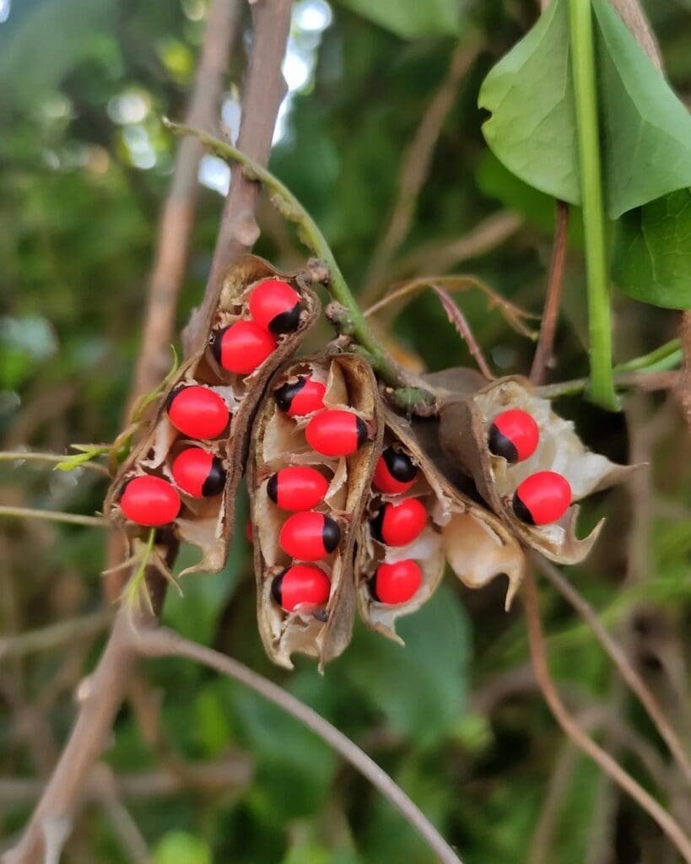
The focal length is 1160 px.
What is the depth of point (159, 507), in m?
0.12
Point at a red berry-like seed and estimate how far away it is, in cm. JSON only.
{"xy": [243, 347], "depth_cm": 11.8}
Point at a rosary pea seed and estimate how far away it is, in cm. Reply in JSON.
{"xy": [542, 498], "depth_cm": 12.1}
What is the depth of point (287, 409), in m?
0.12
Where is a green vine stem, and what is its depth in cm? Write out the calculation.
Location: (324, 254)
Edges: (166, 119), (423, 402)
Size in pixels = √((423 - 166)² + (402 - 119)²) = 382 px
True size ≈ 4.0 cm
Distance = focal length × true size / size in pixels = 1160 × 4.0 / 382 = 12.1 cm
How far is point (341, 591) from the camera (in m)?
0.12
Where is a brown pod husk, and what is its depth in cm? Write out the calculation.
Location: (231, 441)
Edges: (182, 574), (273, 267)
Size in pixels = √((273 - 182)² + (574 - 267)²) = 320 px
True size ≈ 3.3 cm
Distance = focal length × true size / size in pixels = 1160 × 3.3 / 320 = 12.0 cm
